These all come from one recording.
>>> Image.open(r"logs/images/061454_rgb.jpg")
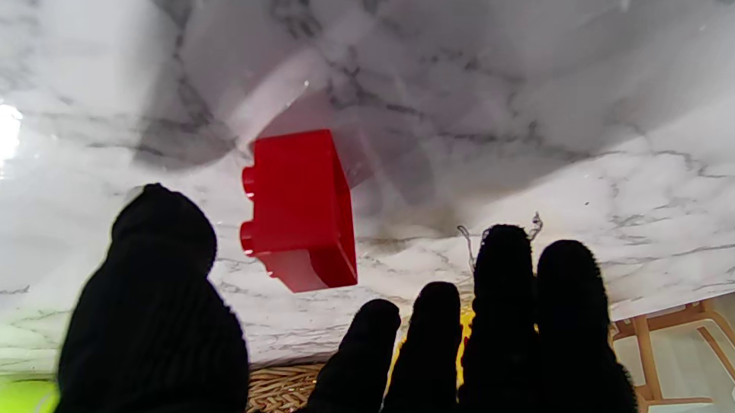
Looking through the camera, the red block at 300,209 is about 97 millimeters away.
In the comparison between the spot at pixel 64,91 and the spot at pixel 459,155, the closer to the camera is the spot at pixel 64,91.
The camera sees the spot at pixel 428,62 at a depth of 92 millimeters.
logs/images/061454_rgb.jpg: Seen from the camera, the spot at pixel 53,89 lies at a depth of 89 millimeters.
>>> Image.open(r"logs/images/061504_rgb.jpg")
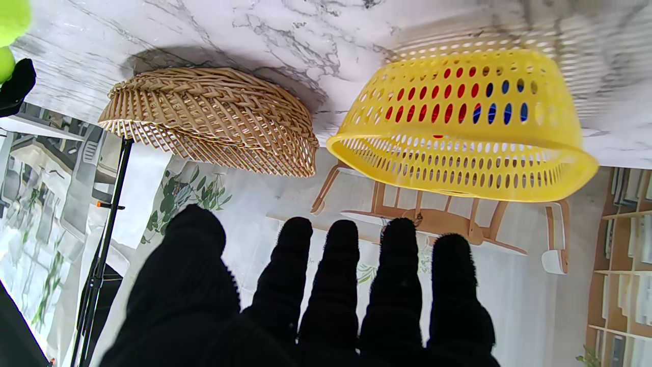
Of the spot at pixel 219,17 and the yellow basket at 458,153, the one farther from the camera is the yellow basket at 458,153.
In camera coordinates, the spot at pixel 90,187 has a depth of 1389 millimeters.
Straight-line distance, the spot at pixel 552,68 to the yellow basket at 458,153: 125 millimeters.
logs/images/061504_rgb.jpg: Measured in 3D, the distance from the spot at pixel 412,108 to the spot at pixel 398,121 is 11 millimeters.
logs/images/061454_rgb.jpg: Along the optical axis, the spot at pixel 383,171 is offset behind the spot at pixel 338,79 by 33 millimeters.
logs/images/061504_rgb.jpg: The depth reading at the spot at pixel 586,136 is 248 millimeters.
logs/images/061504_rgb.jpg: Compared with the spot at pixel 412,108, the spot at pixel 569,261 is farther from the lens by 419 millimeters.
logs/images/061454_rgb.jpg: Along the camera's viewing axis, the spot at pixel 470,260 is 202 millimeters out.
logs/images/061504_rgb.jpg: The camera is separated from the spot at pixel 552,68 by 156 millimeters.
